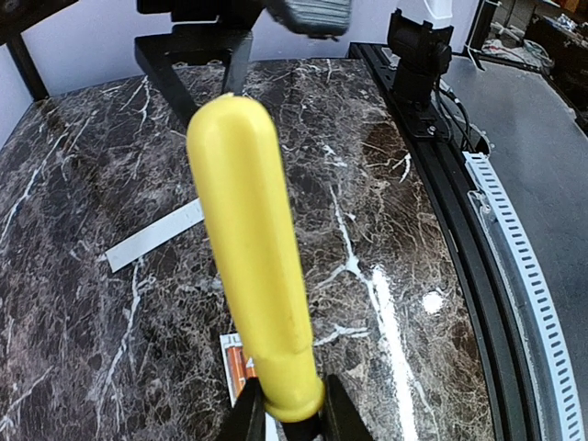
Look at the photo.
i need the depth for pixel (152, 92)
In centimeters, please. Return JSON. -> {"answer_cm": 47.9}
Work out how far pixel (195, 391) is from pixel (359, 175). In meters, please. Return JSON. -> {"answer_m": 0.292}
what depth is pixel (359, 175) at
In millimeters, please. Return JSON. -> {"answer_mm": 369}
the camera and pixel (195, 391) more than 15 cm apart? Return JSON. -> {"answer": true}
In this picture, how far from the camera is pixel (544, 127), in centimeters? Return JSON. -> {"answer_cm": 45.2}
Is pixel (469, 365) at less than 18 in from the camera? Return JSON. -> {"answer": true}
